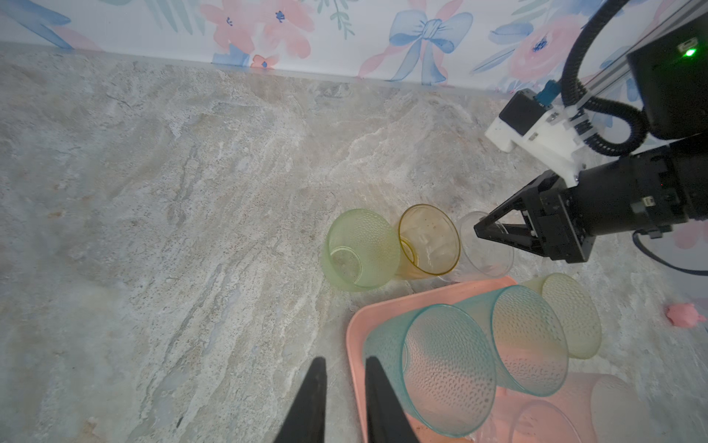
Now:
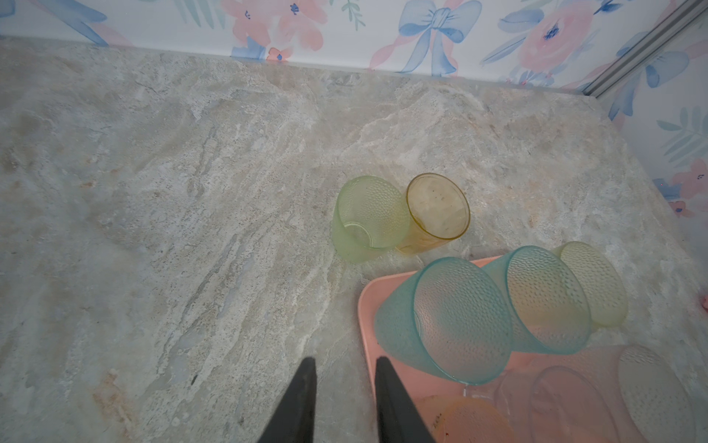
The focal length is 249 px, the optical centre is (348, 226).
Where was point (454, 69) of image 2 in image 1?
[443, 78]
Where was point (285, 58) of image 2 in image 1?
[271, 65]
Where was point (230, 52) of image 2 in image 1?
[211, 59]
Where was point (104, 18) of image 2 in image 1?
[67, 20]
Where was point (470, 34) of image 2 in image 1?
[461, 45]
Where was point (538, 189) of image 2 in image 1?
hidden
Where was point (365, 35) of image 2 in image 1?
[354, 44]
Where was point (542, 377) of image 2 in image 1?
[522, 413]
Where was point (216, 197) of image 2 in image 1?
[198, 224]
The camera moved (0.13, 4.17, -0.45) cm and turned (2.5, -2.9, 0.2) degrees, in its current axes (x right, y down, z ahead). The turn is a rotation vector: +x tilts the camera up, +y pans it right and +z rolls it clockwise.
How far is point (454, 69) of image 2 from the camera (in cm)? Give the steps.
Match in image 1: (443, 78)
Lens distortion: small, but non-square pixels can throw off triangulation
Estimated depth ≈ 50.9 cm
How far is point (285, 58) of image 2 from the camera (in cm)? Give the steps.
Match in image 1: (271, 65)
Lens distortion: small, but non-square pixels can throw off triangulation
Estimated depth ≈ 41.8 cm
